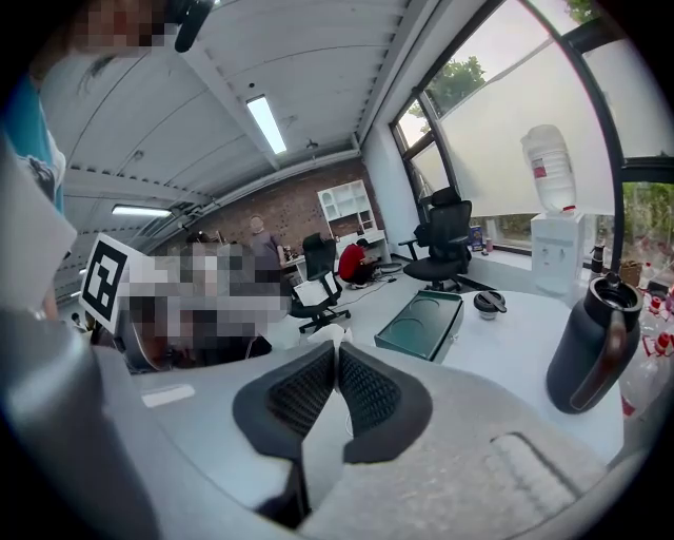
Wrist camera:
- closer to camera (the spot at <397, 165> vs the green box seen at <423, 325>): The green box seen at <423, 325>.
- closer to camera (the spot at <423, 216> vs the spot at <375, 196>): The spot at <423, 216>.
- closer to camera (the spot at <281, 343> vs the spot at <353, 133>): The spot at <281, 343>.
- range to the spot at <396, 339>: 0.33 meters.
